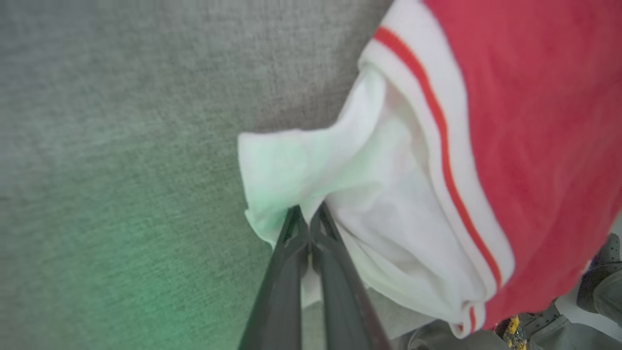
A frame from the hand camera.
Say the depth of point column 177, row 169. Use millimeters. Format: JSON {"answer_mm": 72}
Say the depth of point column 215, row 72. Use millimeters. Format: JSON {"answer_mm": 67}
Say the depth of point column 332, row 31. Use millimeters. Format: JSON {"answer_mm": 74}
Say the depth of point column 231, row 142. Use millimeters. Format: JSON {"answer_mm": 76}
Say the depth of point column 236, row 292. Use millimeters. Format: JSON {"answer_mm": 96}
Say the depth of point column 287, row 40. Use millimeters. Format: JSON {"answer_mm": 70}
